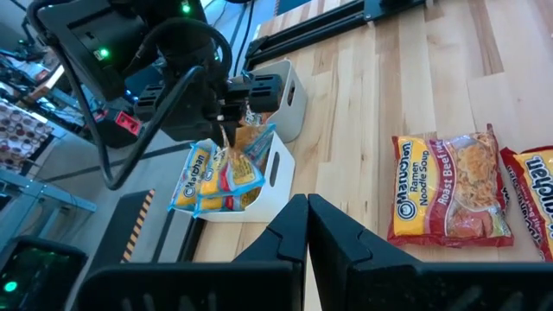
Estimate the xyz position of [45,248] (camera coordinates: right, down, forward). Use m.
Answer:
(-1.847, 0.713, 2.188)

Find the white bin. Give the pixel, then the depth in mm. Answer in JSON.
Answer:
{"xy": [281, 164], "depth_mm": 448}

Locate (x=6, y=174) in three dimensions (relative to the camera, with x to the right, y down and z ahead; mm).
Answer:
(-2149, 125, 2185)

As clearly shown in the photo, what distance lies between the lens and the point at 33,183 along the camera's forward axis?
232.7 centimetres

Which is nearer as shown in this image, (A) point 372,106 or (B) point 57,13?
(B) point 57,13

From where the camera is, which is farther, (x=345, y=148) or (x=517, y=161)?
(x=345, y=148)

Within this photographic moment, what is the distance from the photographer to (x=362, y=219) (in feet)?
1.24

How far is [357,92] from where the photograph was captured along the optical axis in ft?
1.65

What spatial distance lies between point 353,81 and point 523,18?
25.3 centimetres

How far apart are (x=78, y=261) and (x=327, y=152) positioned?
2.70 meters

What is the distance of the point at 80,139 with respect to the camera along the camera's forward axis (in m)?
4.04

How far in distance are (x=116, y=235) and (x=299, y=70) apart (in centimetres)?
229.6

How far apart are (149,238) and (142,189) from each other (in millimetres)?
574

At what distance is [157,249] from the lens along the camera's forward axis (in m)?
1.90

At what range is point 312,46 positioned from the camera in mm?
656

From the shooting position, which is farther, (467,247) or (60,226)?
(60,226)

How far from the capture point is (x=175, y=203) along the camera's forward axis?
468 mm

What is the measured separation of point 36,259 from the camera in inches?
84.31
